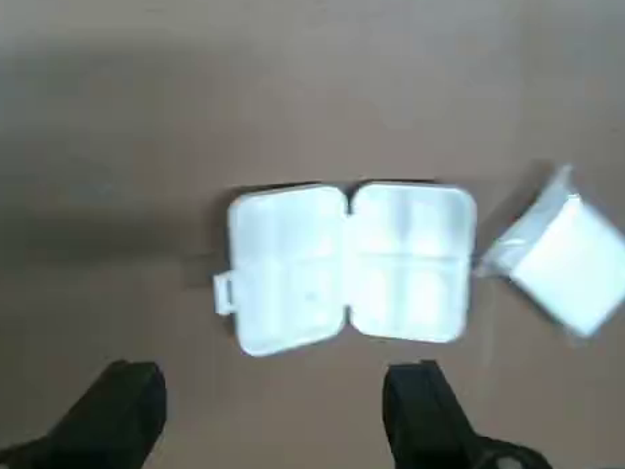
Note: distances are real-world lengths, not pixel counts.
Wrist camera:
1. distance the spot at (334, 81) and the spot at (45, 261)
220 mm
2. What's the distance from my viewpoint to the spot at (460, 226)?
333 mm
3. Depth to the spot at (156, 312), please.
360 mm
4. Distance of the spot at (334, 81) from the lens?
315 mm
